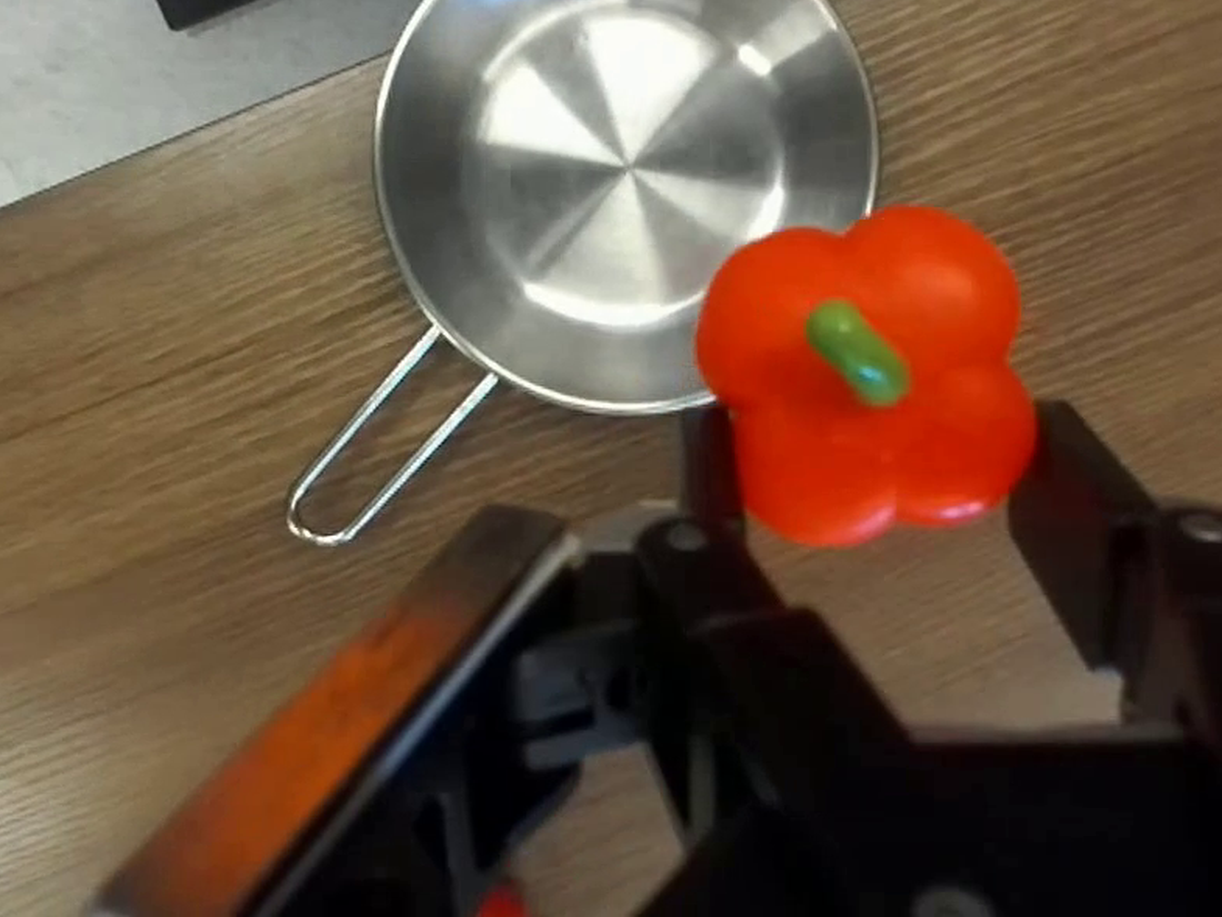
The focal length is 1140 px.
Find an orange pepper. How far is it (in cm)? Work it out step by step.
Pixel: (861, 319)
Edges: (838, 236), (900, 520)
Size in the image = √((900 − 838)² + (520 − 236)²) = 291 px
Real size ≈ 3.9 cm
Distance from the camera = focal length × real size ÷ size in the image = 1140 × 3.9 ÷ 291 = 15.3 cm
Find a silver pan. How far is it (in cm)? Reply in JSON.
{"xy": [626, 125], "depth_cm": 32.4}
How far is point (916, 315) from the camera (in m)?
0.15
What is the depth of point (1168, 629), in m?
0.11
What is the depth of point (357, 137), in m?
0.32
